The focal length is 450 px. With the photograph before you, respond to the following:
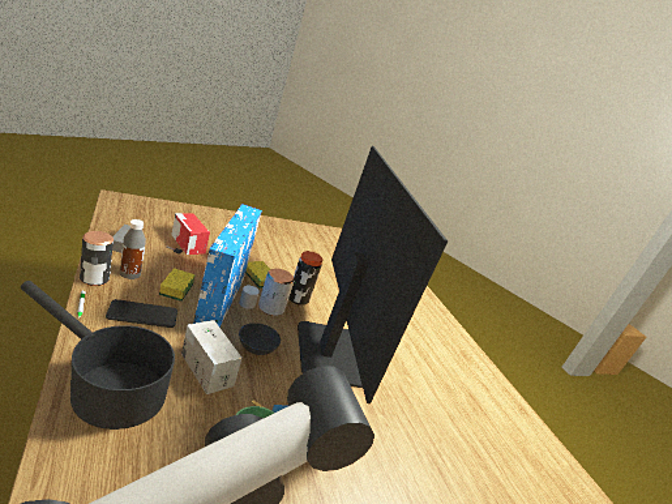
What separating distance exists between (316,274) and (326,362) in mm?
266

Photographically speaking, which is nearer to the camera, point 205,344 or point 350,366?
point 205,344

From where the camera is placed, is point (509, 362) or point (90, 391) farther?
point (509, 362)

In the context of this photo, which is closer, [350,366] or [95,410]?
[95,410]

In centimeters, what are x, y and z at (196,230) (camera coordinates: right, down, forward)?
(-41.8, -6.2, 133.5)

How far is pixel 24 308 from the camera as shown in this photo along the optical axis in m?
1.84

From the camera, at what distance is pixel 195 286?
1.21 meters

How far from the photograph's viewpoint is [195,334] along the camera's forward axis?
920 millimetres

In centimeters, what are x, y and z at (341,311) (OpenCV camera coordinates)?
(1.1, 14.1, 105.5)

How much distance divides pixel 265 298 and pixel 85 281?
43.8 cm

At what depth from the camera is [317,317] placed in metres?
1.27

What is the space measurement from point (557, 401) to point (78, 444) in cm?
248.4

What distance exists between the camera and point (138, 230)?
1109 mm

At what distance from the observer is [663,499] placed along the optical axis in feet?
6.82

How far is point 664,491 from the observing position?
2130 mm

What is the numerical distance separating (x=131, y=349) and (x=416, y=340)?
2.595ft

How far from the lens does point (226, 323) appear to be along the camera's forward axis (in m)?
1.12
